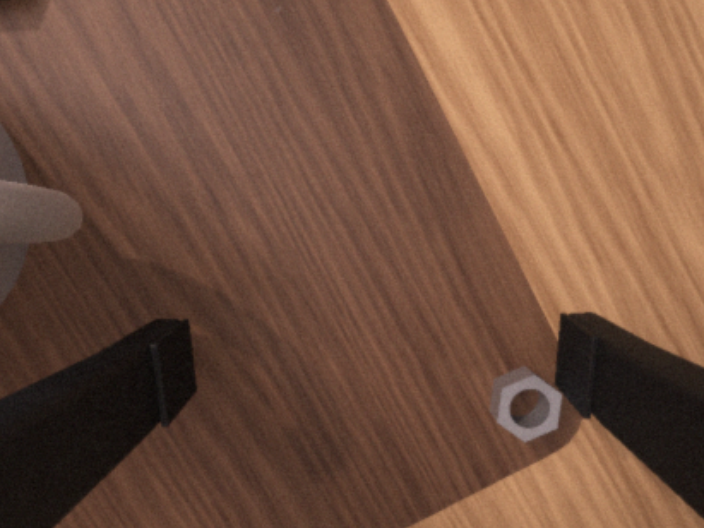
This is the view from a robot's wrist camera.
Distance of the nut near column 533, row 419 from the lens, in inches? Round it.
5 inches
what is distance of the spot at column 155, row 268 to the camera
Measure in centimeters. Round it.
13 centimeters
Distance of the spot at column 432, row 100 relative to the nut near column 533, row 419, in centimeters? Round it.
9 centimeters
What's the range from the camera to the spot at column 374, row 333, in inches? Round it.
5 inches
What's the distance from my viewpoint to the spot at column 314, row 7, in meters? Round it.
0.12 meters
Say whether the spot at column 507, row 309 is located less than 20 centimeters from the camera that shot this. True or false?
true
